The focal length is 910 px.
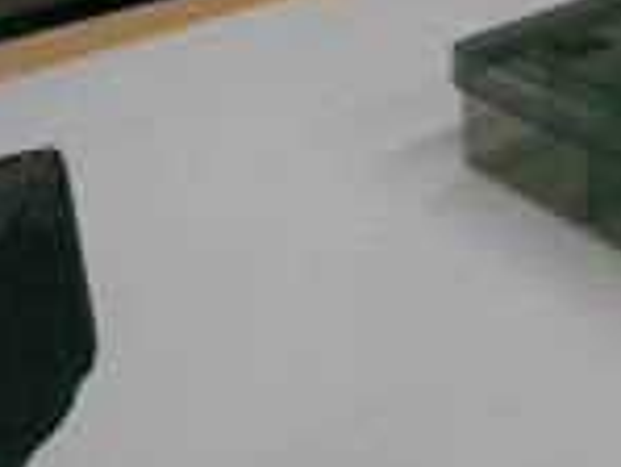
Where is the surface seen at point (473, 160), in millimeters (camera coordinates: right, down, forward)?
(60, -27, 329)

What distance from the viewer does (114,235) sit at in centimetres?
31.9

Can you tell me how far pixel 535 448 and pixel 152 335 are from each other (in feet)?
0.38

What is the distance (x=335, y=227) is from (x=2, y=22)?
1.77 metres

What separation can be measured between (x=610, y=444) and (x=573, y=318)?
0.05 metres

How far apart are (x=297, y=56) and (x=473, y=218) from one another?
6.35 inches

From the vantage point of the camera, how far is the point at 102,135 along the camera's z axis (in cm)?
38.3

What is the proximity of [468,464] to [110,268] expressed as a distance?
0.14 metres

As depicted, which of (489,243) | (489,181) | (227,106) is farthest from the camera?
(227,106)

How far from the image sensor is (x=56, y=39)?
0.52 m

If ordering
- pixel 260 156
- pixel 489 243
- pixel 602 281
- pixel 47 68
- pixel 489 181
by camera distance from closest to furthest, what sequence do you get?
pixel 602 281
pixel 489 243
pixel 489 181
pixel 260 156
pixel 47 68

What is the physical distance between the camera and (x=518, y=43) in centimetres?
32.0

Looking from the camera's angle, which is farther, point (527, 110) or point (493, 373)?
point (527, 110)

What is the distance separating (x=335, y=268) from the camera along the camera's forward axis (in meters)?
0.29

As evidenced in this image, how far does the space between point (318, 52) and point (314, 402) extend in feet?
0.77

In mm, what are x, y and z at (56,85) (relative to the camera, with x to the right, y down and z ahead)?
(-110, -66, 426)

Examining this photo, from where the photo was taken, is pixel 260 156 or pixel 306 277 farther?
pixel 260 156

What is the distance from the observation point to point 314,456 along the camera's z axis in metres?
0.23

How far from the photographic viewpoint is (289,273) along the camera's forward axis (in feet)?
0.95

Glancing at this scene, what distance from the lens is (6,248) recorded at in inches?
3.26

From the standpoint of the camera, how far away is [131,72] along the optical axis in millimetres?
431

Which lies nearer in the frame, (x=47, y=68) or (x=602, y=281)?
(x=602, y=281)

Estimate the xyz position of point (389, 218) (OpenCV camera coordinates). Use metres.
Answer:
(0.028, -0.005, 0.310)
